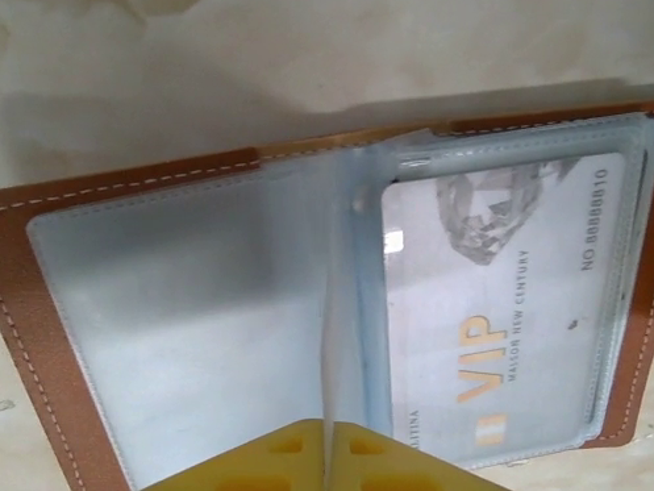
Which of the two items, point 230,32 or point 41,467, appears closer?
point 230,32

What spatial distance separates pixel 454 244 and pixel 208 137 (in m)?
0.059

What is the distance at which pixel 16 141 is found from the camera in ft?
0.364

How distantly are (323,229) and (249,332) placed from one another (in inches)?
1.23

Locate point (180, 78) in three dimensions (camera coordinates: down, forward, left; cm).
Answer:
(-3.5, 10.8, 3.0)

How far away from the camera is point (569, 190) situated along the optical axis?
0.113m

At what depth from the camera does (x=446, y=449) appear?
0.144 metres

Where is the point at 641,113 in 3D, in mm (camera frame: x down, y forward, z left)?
(-29, 115, -69)

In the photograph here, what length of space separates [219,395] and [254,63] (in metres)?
0.080

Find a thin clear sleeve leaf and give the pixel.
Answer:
[334,308]

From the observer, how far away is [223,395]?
5.15 inches

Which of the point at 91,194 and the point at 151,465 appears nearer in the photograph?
the point at 91,194

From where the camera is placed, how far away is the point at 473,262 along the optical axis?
119mm

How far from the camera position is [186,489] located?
6.6cm

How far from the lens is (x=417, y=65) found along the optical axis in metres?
0.111

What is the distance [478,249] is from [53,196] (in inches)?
3.71

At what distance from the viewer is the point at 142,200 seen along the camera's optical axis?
0.111 meters

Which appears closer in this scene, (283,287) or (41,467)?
(283,287)
